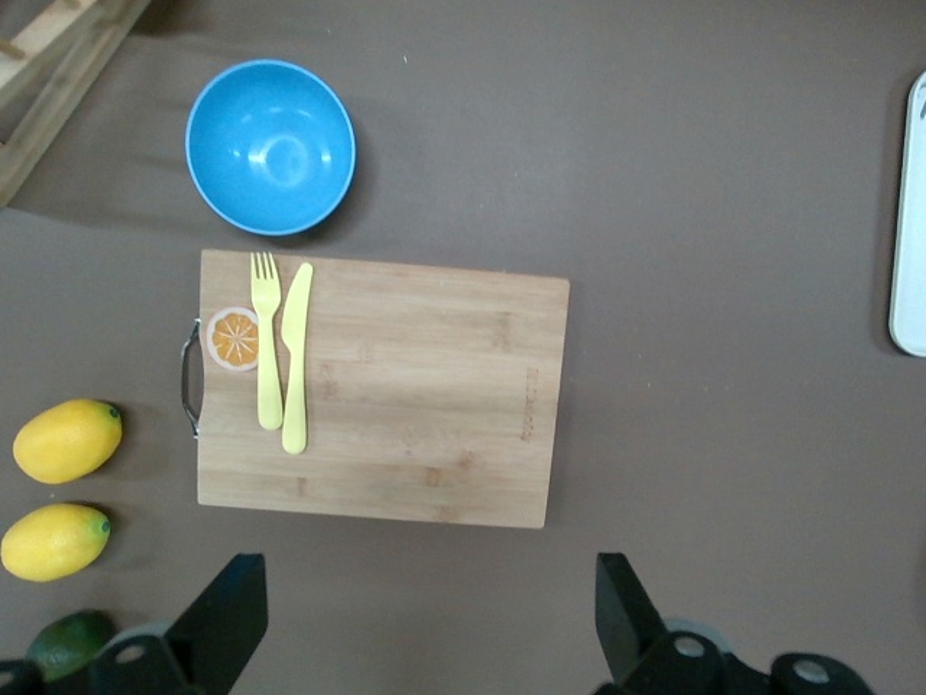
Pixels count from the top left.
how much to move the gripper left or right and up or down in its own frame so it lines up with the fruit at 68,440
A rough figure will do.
32 cm left, 4 cm down
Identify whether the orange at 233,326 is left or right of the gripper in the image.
left
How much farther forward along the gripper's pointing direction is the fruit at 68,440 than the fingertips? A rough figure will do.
30 cm
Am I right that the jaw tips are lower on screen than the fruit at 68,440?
yes
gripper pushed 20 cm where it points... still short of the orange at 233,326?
yes
